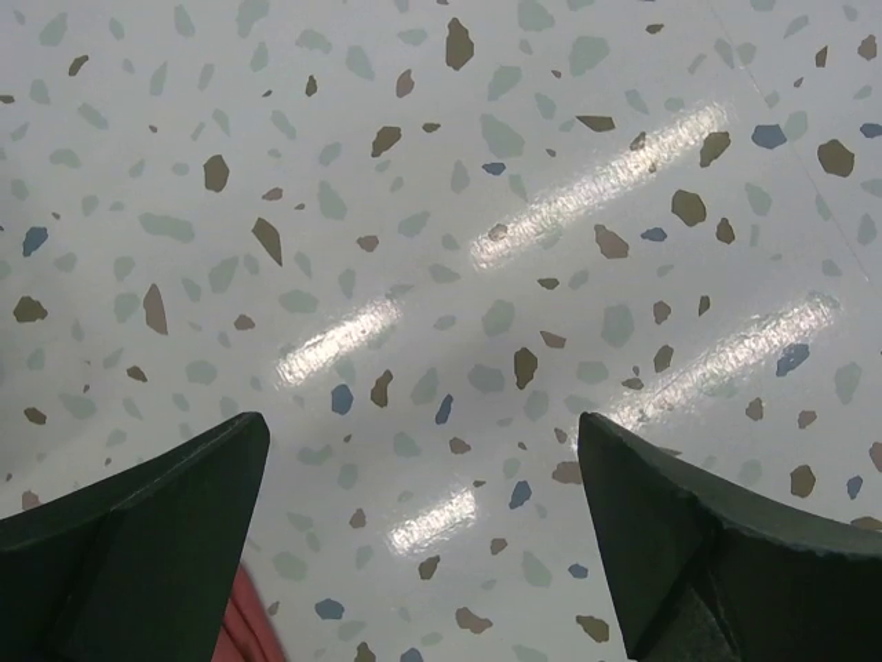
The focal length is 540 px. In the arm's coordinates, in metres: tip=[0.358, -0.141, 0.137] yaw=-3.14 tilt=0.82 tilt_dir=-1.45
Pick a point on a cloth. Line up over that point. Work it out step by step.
Cloth: at (245, 640)
Spot straight below the gripper: (461, 376)
Error right in the picture: about -0.111 m
Error up in the picture: about -0.139 m
Picture right, in the arm's axes = (cos(yaw), sin(yaw)) = (cos(-3.14), sin(-3.14)) = (-1.000, -0.002)
Picture up, in the arm's axes = (-sin(yaw), cos(yaw)) = (0.002, -1.000)
Move = error right * picture right + error up * picture up = -0.111 * (-1.000, -0.002) + (-0.139) * (0.002, -1.000) = (0.111, 0.139) m
Target = tip + move = (0.358, -0.141) + (0.111, 0.139) = (0.469, -0.002) m
Length of the move = sqrt(0.111^2 + 0.139^2) = 0.178 m
Lined up before the move (within 0.02 m)? 0.178 >= 0.02, so no
